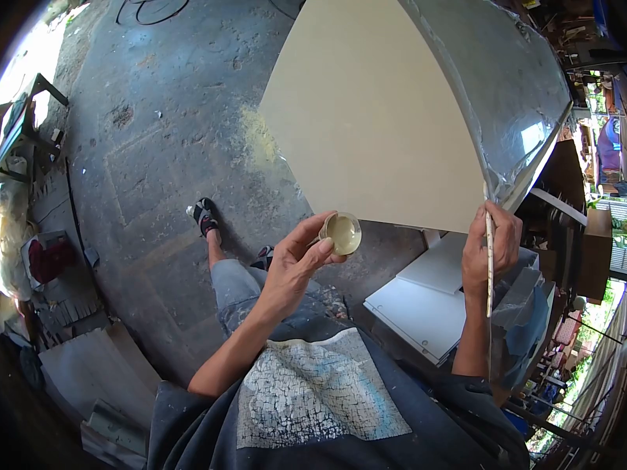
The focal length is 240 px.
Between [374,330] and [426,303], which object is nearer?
[426,303]

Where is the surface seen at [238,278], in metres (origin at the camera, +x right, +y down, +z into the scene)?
(-0.227, 0.128, 0.691)

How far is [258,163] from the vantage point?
1.242 meters

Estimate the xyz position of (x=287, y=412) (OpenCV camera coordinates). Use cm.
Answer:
(-3.4, 19.4, 21.0)

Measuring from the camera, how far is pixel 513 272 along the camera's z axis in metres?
1.114

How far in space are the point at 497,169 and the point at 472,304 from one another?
0.760 feet

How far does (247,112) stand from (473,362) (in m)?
1.423

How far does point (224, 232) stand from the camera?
1210mm

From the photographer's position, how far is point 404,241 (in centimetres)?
156.6

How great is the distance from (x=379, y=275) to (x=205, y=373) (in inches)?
56.19

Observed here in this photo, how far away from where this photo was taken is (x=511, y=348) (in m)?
0.725

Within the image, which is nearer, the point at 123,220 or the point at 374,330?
the point at 123,220

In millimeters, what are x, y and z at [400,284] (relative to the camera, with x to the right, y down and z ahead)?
(577, 333, 1505)

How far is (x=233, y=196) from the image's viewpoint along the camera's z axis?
121.5cm

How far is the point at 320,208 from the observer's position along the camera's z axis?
4.561ft

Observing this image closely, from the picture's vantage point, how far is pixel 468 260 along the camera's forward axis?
0.869 feet

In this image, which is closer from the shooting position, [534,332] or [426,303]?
[534,332]

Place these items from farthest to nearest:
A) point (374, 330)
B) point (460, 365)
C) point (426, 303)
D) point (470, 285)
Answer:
point (374, 330)
point (426, 303)
point (460, 365)
point (470, 285)

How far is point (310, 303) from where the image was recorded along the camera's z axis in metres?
0.523

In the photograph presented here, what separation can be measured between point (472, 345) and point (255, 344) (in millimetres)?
331

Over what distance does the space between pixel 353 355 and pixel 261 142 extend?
1.181m

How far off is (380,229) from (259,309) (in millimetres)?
1332

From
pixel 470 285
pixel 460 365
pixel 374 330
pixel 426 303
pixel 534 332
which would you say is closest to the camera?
pixel 470 285
